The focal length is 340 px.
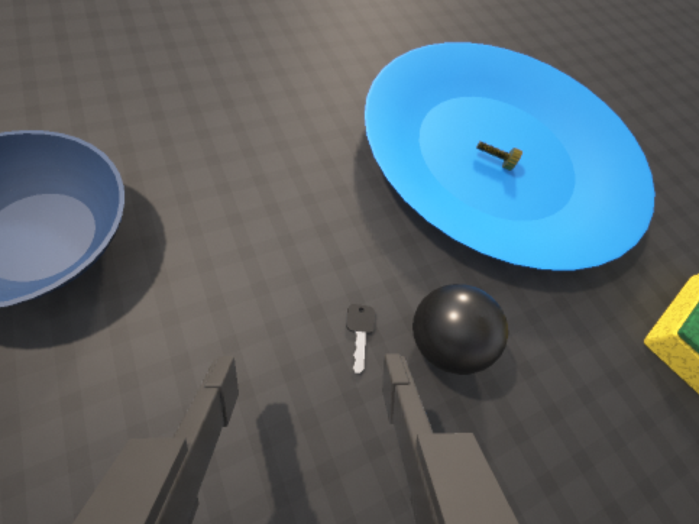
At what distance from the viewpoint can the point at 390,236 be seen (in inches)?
11.00

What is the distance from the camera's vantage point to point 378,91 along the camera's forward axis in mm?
323

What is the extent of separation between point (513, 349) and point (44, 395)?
11.91 inches

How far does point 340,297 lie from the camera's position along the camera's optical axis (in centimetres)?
24.8

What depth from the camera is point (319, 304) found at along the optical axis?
0.794 feet

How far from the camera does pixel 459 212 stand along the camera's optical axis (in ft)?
0.959

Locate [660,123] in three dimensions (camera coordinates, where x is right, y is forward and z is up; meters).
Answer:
(0.352, 0.417, 0.156)

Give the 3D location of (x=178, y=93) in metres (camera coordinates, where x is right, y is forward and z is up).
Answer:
(-0.157, 0.310, 0.154)

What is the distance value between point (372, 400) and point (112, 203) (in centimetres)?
22.1

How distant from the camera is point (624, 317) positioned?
0.285m

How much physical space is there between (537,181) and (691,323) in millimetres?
156

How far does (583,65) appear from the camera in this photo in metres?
0.447

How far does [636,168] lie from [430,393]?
29.5 centimetres

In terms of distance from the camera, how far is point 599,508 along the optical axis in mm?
216

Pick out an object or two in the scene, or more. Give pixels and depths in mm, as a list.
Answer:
- key [361,329]: 236 mm
- bolt [501,155]: 324 mm
- ball [460,329]: 195 mm
- plate [507,104]: 378 mm
